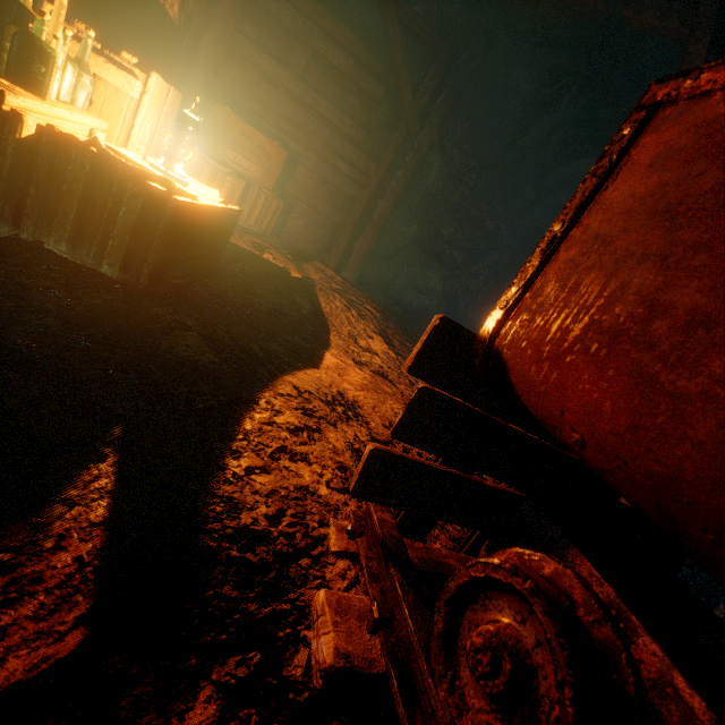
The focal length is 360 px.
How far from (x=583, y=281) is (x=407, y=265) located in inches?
316

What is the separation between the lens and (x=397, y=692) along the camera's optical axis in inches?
32.1

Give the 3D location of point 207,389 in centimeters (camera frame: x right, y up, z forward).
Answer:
(-62, -11, 146)

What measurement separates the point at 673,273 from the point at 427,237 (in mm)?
7921

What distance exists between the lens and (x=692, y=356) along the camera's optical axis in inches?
21.0

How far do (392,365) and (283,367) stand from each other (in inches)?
72.1

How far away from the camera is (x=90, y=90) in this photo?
82.4 inches

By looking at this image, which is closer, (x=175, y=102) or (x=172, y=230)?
(x=172, y=230)

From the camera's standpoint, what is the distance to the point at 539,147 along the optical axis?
23.3ft

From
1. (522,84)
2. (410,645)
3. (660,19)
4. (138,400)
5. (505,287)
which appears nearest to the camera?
(410,645)

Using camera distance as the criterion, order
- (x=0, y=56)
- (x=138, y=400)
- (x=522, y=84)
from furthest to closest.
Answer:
1. (x=522, y=84)
2. (x=0, y=56)
3. (x=138, y=400)

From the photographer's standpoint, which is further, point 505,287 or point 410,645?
point 505,287

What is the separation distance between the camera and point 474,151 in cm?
712

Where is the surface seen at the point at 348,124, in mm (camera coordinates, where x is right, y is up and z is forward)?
(-241, 4055, 6164)

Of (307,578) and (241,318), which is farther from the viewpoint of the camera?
(241,318)

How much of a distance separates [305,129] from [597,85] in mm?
4573

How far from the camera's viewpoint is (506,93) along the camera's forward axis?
6.54 meters

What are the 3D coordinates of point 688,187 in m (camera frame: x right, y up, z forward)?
(0.58, 0.31, 0.65)

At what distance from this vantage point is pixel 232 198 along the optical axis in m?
4.86

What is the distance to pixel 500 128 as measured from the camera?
6.89 meters

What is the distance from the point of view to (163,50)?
3680mm

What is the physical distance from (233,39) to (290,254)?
3279mm

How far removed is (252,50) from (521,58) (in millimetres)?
4309
